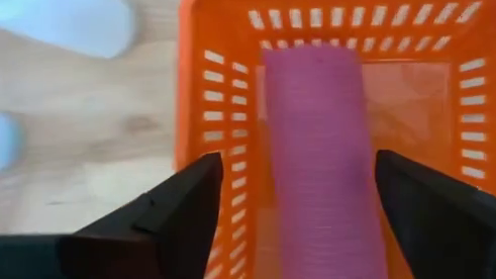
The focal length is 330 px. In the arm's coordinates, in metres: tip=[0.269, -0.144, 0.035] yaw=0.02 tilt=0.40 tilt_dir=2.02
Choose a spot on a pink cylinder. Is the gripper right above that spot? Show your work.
Pink cylinder: pixel (322, 152)
Spot straight below the gripper: (304, 152)
Gap right in the image ~ 0.007 m
Gap up in the image ~ 0.001 m
Image right, in the arm's axes = (cos(yaw), sin(yaw)) = (cos(0.02), sin(0.02)) = (1.000, 0.020)
Image up, in the arm's axes = (-sin(yaw), cos(yaw)) = (-0.020, 1.000)
Move = gap right * image right + gap up * image up = 0.007 * (1.000, 0.020) + 0.001 * (-0.020, 1.000) = (0.007, 0.001) m
Target = tip + move = (0.269, -0.144) + (0.007, 0.001) = (0.276, -0.143) m
Distance to move = sqrt(0.007**2 + 0.001**2) = 0.007 m
Lined up (within 0.02 m)? 0.007 < 0.02, so yes
